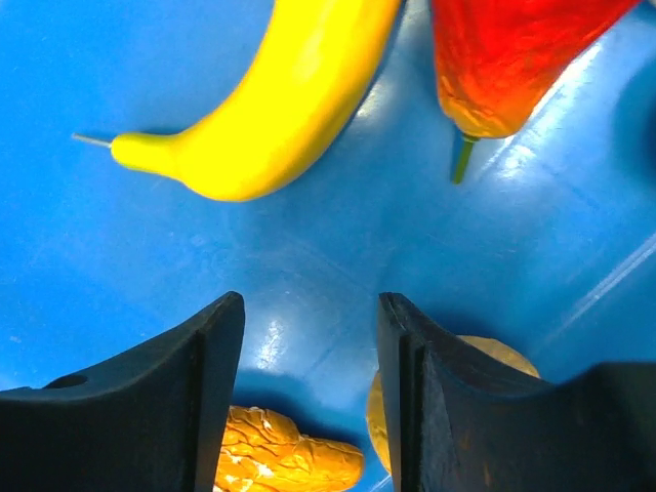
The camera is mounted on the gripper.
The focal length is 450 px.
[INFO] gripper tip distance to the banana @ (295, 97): 6.7 centimetres
